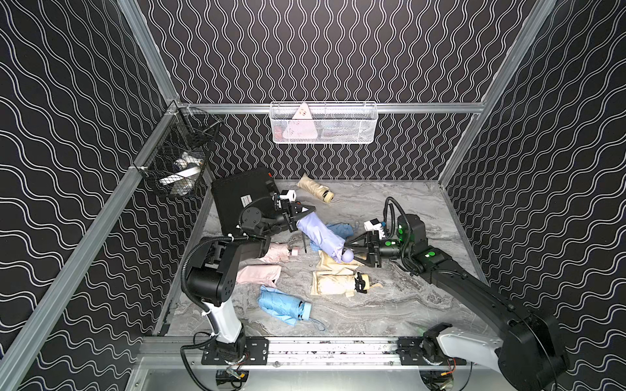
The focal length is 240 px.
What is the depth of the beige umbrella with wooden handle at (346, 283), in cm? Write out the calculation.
True size ≈ 25.1 cm
Endpoints: (311, 283), (380, 283)
Apparent size = 380 − 311 = 69 px
Distance = focal length × true size / apparent size = 240 × 25.1 / 69 = 87.3 cm
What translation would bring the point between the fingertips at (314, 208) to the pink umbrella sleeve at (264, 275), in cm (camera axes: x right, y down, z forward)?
-18.0, 24.0, 8.5
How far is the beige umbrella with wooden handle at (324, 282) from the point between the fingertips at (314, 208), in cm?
27.4
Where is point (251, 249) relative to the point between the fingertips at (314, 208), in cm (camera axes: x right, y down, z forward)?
-17.3, 11.1, -12.6
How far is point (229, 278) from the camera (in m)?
0.51
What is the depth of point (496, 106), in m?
0.92
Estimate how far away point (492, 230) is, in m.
0.92
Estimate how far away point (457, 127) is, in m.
1.04
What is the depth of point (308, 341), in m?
0.79
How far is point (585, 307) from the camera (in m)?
0.59
